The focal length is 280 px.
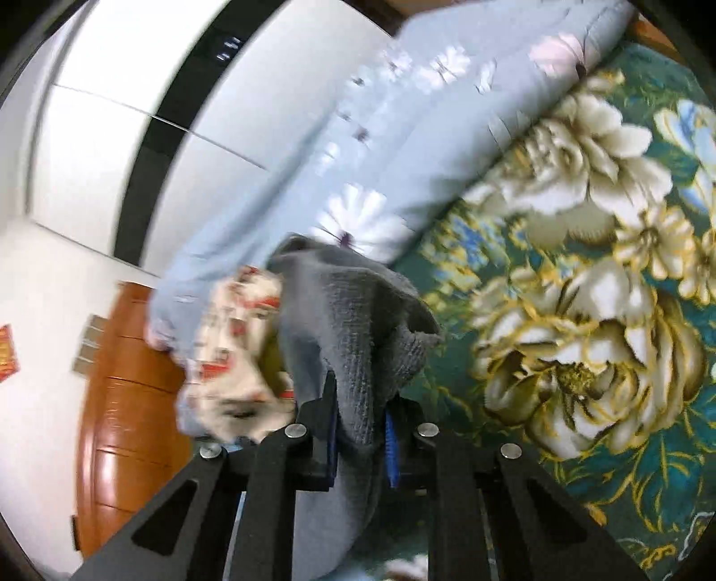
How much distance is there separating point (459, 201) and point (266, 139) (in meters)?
1.310

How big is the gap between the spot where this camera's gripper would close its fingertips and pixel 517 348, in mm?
160

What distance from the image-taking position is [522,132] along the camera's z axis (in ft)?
0.838

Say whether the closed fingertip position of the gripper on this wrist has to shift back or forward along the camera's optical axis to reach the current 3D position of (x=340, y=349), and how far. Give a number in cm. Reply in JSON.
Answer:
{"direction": "back", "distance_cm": 3.9}

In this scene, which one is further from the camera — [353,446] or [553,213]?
[553,213]

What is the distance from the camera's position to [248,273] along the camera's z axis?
15.81 inches

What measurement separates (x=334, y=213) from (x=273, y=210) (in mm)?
530

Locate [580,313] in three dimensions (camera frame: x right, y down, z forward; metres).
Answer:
(0.184, 0.006, 0.172)

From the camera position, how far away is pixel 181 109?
922mm

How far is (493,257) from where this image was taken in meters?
0.257

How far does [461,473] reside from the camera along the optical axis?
0.181ft

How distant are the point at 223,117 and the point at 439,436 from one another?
1.576 metres

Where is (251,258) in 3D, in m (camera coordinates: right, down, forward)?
(-0.370, -0.167, 0.901)

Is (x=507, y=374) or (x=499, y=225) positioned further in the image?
(x=499, y=225)

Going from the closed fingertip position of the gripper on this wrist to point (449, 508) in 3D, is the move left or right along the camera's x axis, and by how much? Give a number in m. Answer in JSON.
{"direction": "right", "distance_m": 0.019}

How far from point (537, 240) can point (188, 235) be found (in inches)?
69.73

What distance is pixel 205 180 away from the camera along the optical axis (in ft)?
4.115

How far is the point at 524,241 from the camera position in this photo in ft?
0.765

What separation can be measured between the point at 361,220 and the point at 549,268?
0.863ft

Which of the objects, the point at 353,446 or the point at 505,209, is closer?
the point at 353,446

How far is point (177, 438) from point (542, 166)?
154.7 centimetres

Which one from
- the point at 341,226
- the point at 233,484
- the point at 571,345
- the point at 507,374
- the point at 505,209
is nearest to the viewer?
the point at 233,484

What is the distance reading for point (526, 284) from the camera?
22.0cm

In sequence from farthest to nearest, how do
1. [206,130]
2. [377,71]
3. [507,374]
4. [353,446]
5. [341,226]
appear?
[206,130] > [377,71] > [341,226] > [507,374] > [353,446]

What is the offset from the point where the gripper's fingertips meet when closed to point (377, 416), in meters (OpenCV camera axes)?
(0.006, 0.003, -0.037)

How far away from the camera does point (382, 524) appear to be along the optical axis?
22.4 centimetres

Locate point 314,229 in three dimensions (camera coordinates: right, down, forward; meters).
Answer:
(-0.079, -0.143, 0.496)
